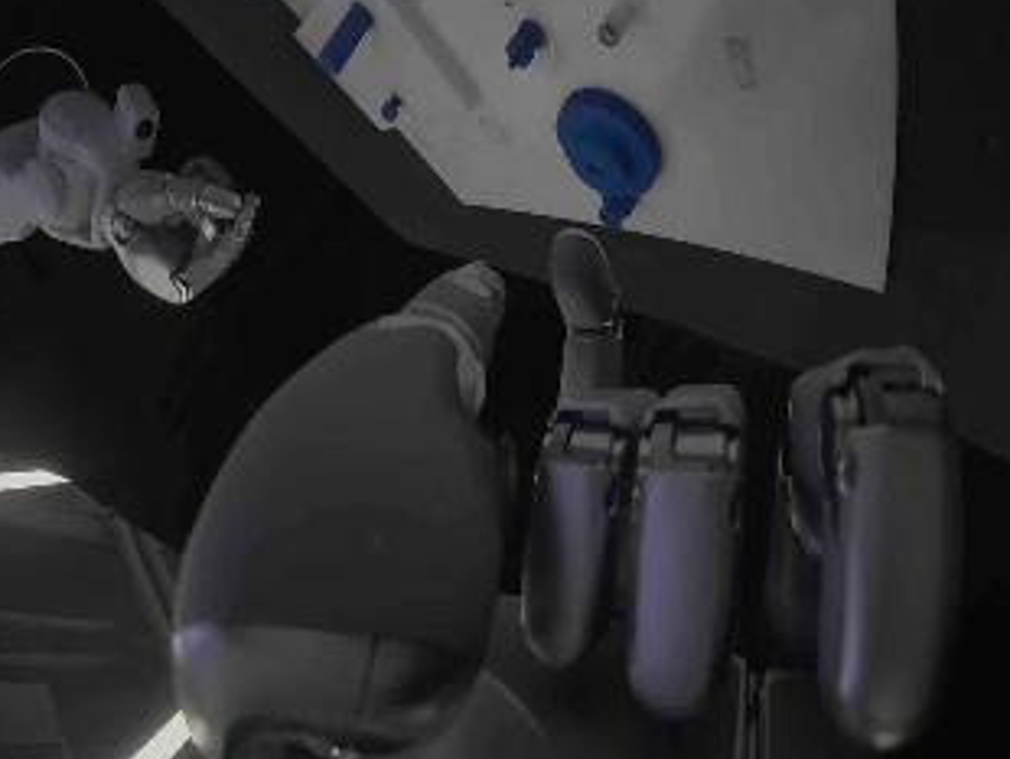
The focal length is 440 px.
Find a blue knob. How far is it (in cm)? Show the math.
Pixel: (607, 151)
Edges: (577, 91), (640, 193)
Size in the image = sqrt((640 - 577)^2 + (193 - 91)^2) = 120 px
Actual size ≈ 5.7 cm
Distance = focal length * actual size / size in the image = 440 * 5.7 / 120 = 20.9 cm
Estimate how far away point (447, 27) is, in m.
0.229
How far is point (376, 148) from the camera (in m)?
0.496
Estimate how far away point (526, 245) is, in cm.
45.4
